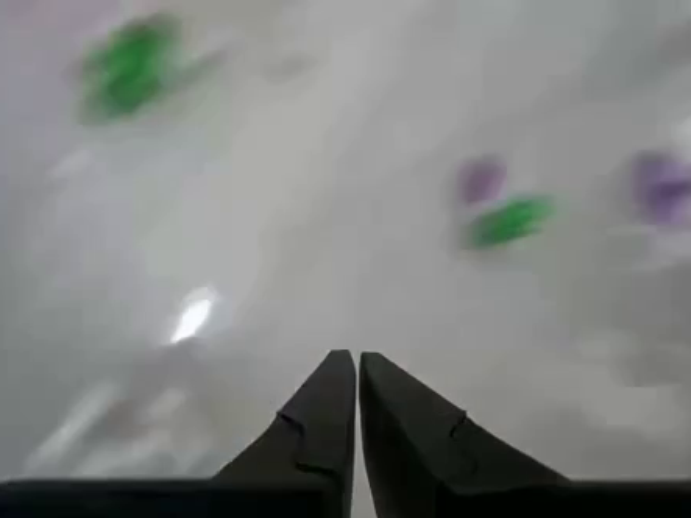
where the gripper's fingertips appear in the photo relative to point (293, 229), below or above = below
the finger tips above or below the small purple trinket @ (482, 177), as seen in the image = below
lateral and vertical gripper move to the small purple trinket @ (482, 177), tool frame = right: 6.6 centimeters / up: 2.4 centimeters
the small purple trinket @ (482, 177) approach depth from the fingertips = 13.4 centimeters
